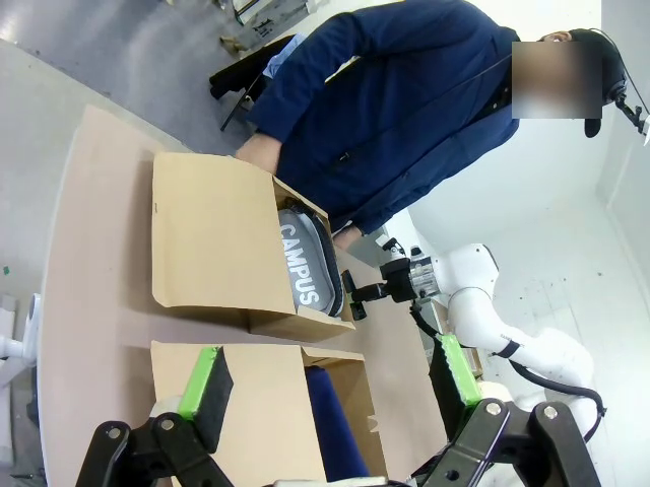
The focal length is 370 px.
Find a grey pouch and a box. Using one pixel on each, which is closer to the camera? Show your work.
Grey pouch: pixel (315, 276), depth: about 60.3 cm
Box: pixel (217, 249), depth: about 43.5 cm
Depths: 43.5 < 60.3
Answer: box
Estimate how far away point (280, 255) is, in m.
0.512
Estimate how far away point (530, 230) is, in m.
3.330
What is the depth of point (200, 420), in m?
0.100
